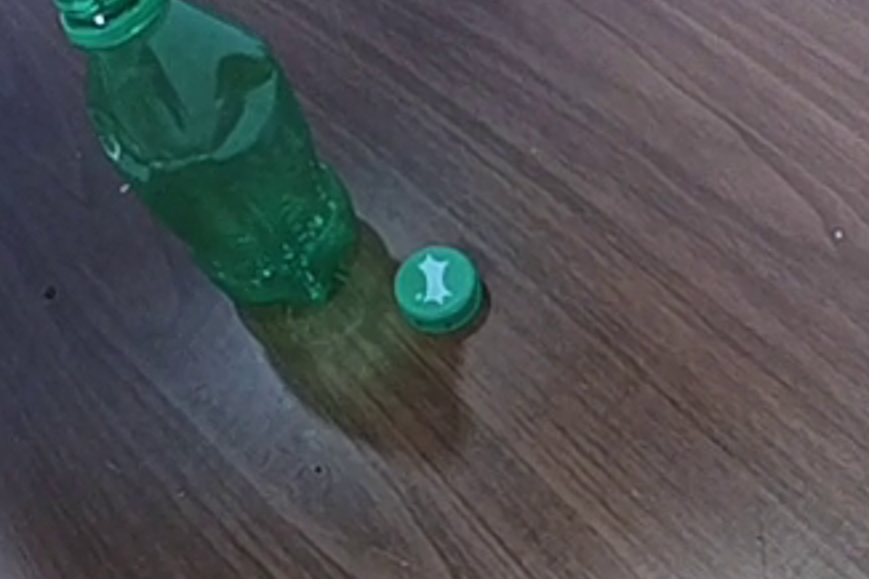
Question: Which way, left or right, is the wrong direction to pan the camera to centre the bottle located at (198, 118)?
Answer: Right

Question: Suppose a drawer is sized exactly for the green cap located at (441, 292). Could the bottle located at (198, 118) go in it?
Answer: No

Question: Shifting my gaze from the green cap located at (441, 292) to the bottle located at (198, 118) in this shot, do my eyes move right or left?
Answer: Left

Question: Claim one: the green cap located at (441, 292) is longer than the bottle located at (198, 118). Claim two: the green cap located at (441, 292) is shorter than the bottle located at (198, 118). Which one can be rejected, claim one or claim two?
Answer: Claim one

